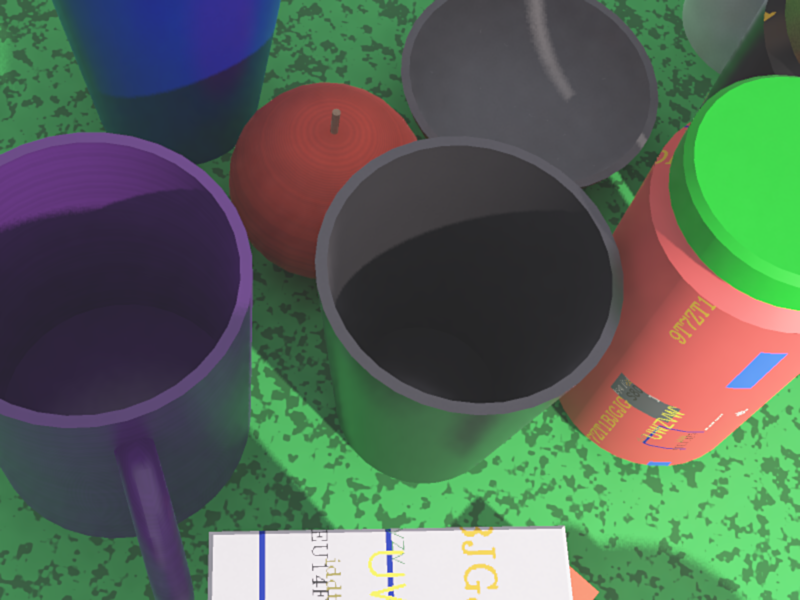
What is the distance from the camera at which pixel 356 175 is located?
12.12 inches

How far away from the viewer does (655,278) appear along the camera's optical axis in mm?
300

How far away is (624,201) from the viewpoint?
0.432 meters

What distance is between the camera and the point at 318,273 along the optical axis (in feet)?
0.964

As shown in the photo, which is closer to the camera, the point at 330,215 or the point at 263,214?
the point at 330,215

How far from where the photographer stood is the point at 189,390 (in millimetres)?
273

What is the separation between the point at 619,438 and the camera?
0.370 m

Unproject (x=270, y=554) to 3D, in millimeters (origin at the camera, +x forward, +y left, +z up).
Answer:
(209, 23, -46)

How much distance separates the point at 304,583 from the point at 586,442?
0.648 feet

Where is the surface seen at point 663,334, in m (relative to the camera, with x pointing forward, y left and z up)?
(0.310, -0.071, -0.009)

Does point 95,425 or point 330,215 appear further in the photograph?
point 330,215

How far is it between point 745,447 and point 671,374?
0.292ft

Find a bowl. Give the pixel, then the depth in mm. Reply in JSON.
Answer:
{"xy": [533, 80], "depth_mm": 446}

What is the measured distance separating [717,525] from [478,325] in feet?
0.336

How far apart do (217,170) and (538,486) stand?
0.522ft

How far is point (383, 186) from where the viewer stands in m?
0.319

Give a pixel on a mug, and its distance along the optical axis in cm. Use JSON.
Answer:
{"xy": [119, 335], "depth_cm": 38.1}

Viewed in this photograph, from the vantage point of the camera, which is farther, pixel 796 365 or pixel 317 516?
pixel 317 516

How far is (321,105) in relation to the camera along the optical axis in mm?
364
